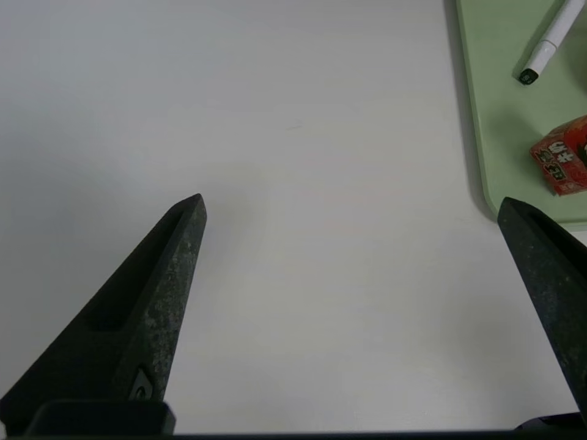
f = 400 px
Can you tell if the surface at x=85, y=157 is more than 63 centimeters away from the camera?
No.
